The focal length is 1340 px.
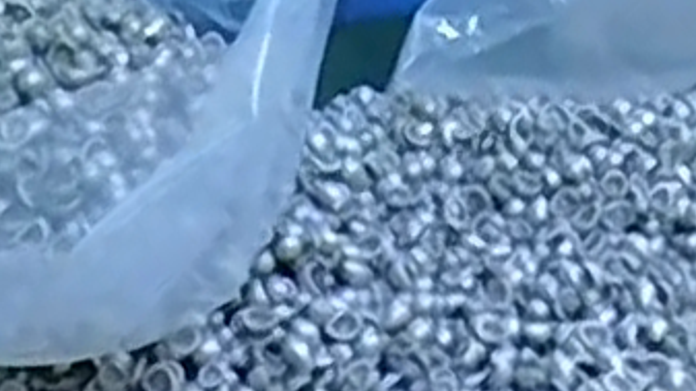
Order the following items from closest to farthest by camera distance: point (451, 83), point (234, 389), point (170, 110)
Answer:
point (234, 389)
point (170, 110)
point (451, 83)

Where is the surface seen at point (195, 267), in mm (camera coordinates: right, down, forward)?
(-51, 24, 444)

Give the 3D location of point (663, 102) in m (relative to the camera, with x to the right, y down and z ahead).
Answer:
(0.130, -0.038, 0.546)

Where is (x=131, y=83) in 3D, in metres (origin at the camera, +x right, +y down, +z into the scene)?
(-0.077, -0.039, 0.472)

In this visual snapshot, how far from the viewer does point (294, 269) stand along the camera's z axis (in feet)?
1.53

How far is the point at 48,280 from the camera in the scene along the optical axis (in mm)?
419

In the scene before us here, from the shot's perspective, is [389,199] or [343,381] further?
[389,199]

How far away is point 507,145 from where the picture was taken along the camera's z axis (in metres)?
0.54

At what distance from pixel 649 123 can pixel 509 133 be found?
5.7cm

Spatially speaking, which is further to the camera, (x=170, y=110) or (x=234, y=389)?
(x=170, y=110)

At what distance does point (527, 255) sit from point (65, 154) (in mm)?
178

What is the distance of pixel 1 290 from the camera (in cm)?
41.6

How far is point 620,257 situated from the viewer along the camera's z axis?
0.50 m

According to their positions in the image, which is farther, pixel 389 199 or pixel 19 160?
pixel 389 199

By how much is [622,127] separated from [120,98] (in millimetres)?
204

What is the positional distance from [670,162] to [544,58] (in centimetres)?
7.4

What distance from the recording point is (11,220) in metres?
0.42

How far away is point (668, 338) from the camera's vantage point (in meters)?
0.48

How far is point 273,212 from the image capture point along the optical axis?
472 millimetres

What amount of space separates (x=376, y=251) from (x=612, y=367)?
9.4 cm

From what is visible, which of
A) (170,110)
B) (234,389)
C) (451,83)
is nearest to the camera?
(234,389)

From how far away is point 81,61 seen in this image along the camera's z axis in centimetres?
47.2

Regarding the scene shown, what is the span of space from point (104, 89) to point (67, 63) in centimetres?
1.8
